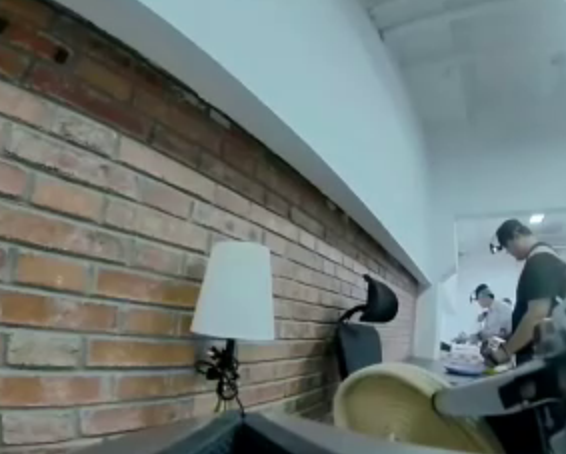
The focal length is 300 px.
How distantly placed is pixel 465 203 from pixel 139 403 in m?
3.159

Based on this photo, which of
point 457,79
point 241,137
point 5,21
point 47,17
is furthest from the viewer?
point 457,79

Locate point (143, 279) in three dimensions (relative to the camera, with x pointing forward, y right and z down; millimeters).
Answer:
(492, -248, 90)

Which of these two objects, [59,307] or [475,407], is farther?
[59,307]

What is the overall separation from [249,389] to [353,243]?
854mm

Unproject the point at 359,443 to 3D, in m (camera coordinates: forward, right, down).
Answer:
(0.082, 0.026, 0.067)

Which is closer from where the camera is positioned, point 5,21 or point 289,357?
point 5,21

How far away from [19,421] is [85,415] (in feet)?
0.349

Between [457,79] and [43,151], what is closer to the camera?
[43,151]

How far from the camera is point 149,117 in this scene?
541 millimetres

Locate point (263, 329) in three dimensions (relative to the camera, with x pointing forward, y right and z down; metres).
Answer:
(0.512, -0.032, 0.180)

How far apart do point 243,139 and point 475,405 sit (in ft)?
2.380

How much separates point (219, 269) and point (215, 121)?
1.228 feet

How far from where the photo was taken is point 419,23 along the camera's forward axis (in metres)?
1.791

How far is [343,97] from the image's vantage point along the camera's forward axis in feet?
3.435

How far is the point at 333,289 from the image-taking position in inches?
45.70

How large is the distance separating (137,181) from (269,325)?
1.176 ft

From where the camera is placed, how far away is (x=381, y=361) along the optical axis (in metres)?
1.246

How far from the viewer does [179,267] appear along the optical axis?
1.850 ft

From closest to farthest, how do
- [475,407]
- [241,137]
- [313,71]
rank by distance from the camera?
1. [475,407]
2. [241,137]
3. [313,71]

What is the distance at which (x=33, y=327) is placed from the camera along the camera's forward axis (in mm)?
322

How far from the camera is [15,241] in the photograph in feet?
1.051

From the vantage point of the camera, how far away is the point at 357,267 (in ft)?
4.576
